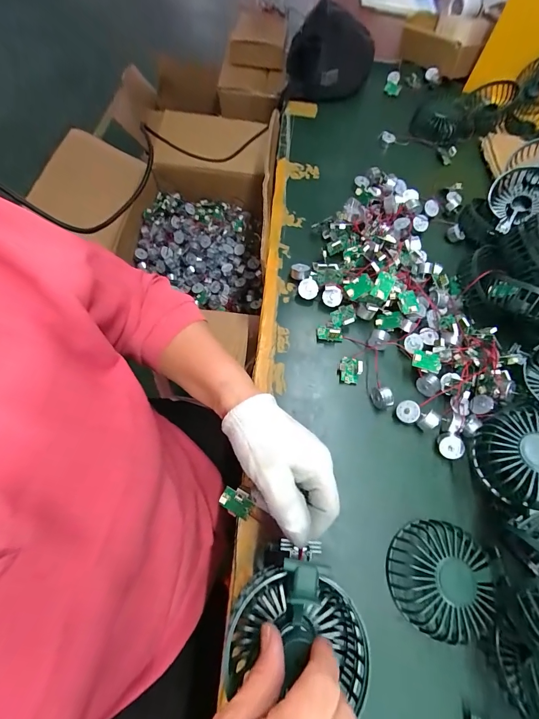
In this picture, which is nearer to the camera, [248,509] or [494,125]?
[248,509]

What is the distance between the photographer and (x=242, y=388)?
273 millimetres

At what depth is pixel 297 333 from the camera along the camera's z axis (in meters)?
0.39

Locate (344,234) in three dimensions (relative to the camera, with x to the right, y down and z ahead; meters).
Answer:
(0.101, -0.166, 0.433)

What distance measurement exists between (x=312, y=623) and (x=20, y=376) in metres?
0.25

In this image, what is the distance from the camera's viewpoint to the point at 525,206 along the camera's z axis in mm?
445

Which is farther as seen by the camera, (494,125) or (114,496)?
(494,125)

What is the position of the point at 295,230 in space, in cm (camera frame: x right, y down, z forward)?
(3.7, -18.2, 46.3)

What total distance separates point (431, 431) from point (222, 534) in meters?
0.29

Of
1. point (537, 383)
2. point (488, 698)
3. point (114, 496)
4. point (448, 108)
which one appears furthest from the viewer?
point (448, 108)

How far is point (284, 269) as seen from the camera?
1.419ft

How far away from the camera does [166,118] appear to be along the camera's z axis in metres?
0.72

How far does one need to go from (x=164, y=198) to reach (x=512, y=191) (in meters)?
0.63

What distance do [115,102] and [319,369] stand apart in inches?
62.18

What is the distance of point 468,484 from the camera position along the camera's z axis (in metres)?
0.32

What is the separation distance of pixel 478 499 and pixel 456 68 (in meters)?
0.84

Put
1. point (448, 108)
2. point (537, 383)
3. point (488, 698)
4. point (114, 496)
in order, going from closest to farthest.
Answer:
point (114, 496), point (488, 698), point (537, 383), point (448, 108)

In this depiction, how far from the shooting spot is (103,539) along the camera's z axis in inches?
8.86

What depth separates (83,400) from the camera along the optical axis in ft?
0.74

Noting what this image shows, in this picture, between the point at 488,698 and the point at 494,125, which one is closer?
the point at 488,698

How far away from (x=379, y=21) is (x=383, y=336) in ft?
3.14

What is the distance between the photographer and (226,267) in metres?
0.66

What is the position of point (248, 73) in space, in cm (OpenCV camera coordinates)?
(-6.8, -94.3, 107.5)
